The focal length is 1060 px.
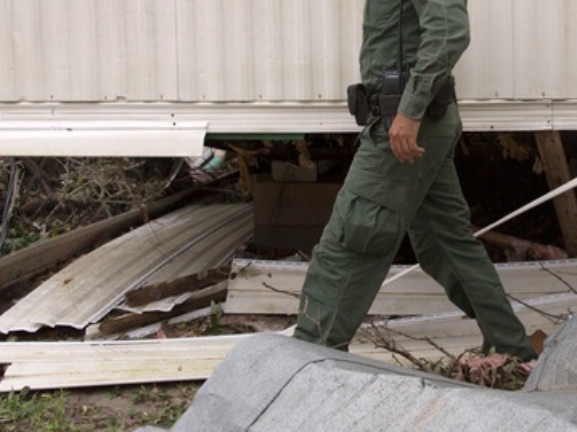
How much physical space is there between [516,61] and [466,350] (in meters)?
1.14

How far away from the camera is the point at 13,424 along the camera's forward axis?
413 cm

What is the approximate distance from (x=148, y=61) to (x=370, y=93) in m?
1.04

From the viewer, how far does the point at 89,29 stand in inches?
171

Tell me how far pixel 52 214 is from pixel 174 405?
2856 mm

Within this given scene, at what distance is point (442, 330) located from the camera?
14.7 feet

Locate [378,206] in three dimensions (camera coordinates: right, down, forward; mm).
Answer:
(312, -32, 3683)

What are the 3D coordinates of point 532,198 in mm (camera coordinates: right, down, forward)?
(1308, -86, 5595)

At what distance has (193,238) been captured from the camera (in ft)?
18.8

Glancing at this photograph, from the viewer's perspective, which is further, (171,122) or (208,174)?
(208,174)

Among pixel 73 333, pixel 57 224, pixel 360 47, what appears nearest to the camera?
pixel 360 47

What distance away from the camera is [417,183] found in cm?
376

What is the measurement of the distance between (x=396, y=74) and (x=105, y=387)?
170 cm

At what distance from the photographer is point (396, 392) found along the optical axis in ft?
7.49

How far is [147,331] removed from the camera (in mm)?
4843

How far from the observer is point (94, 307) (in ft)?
16.0

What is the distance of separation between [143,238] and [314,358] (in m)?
3.37

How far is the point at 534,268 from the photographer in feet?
14.9

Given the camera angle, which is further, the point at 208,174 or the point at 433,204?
the point at 208,174

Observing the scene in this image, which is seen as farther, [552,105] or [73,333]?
[73,333]

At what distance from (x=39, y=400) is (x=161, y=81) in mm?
1283

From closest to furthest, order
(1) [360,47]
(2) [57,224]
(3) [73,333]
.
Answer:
(1) [360,47], (3) [73,333], (2) [57,224]

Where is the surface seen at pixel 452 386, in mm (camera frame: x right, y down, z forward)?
(357, 370, 2316)
